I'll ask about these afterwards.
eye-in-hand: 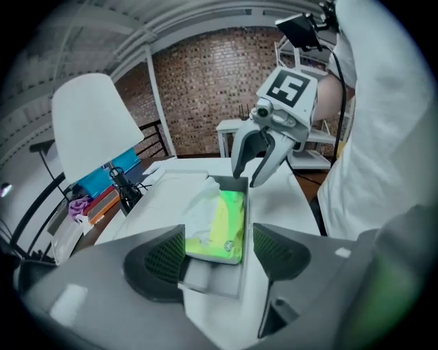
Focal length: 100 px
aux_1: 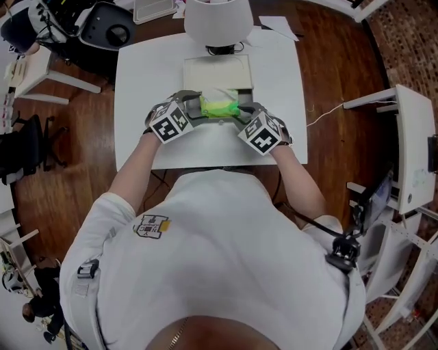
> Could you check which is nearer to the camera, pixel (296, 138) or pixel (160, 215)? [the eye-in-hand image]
pixel (296, 138)
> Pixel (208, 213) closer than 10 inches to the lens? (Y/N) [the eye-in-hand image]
Y
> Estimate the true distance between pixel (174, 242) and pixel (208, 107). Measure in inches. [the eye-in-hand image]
82.2 inches
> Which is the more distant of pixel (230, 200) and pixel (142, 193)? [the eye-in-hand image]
pixel (142, 193)
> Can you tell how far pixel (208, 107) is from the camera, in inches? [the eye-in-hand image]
66.8 inches
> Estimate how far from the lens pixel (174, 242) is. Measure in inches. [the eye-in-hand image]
2.5 inches
